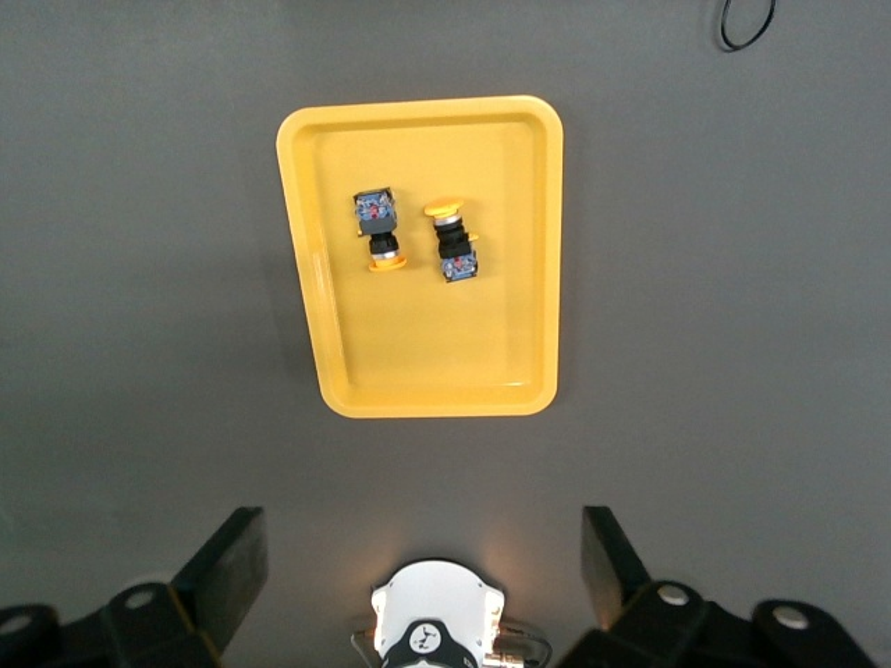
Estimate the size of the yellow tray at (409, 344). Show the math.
Real size ≈ 33.4 cm
Edge pixels: (418, 102), (428, 415)
Size in the image = √((428 - 418)² + (415 - 102)²) = 313 px
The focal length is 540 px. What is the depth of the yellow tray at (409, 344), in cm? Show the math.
Depth = focal length × real size / size in the image = 540 × 33.4 / 313 = 57.6 cm
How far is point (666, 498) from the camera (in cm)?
68.5
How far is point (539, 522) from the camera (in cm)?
71.3
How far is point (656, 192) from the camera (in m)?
0.529
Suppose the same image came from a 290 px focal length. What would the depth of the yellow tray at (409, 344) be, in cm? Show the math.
Depth = focal length × real size / size in the image = 290 × 33.4 / 313 = 30.9 cm
